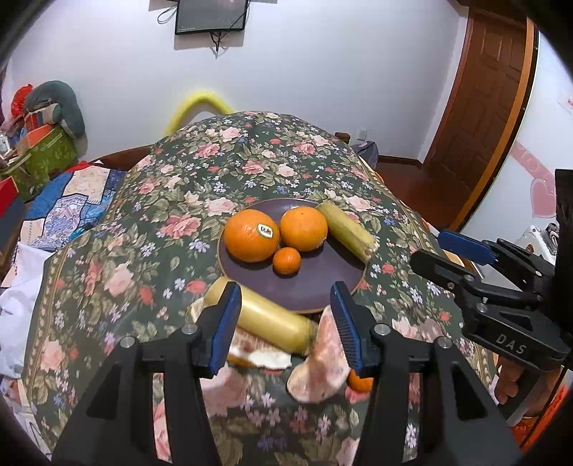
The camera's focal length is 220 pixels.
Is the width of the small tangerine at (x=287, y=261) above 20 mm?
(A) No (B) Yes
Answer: (B) Yes
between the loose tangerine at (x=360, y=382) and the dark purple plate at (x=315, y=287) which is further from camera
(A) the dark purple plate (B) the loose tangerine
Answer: (A) the dark purple plate
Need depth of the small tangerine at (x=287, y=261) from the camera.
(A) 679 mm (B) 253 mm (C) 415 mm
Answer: (B) 253 mm
